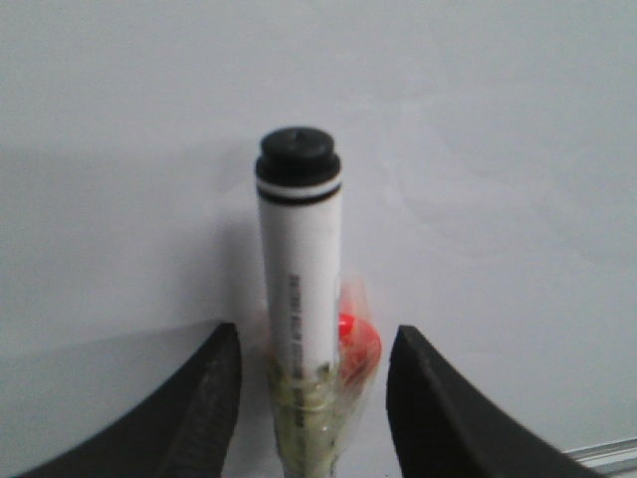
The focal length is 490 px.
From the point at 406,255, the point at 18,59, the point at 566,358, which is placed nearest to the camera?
the point at 18,59

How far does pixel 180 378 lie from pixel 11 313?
0.052 m

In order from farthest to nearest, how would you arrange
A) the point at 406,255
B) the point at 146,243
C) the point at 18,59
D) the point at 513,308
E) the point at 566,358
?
the point at 566,358 → the point at 513,308 → the point at 406,255 → the point at 146,243 → the point at 18,59

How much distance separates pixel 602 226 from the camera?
0.141m

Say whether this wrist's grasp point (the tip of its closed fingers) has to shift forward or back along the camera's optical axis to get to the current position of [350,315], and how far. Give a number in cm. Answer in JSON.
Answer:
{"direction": "forward", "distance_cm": 1.8}

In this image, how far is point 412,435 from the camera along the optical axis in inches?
3.67

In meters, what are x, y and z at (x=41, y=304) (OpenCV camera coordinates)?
(-0.062, 0.019, 0.111)

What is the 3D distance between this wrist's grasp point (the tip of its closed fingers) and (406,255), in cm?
3.6

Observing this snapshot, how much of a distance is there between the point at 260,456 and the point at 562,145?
0.133 metres

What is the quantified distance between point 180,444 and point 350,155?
67 millimetres

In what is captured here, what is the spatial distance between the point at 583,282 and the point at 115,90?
142mm

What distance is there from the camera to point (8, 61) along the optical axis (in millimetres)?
83

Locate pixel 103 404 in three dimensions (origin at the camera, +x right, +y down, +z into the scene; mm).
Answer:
(-58, 50, 133)

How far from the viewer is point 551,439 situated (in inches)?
8.32

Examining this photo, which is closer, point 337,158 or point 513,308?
point 337,158

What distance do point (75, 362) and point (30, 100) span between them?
0.222ft

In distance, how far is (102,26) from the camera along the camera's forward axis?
83mm

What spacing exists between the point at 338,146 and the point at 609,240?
3.63 inches

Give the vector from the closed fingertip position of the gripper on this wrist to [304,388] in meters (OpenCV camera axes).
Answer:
(-0.003, 0.005, -0.005)

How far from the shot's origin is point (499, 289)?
5.75 inches

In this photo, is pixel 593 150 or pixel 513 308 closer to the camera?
pixel 593 150

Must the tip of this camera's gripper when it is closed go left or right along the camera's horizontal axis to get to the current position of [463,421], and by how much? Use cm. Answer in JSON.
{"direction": "right", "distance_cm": 2.3}

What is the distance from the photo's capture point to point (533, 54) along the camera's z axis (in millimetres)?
106

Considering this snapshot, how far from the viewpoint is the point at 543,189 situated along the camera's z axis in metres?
0.128

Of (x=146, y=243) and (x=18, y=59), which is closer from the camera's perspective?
(x=18, y=59)

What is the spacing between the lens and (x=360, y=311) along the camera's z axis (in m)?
0.137

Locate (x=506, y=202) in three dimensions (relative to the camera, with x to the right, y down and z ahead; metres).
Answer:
(0.049, -0.004, 0.128)
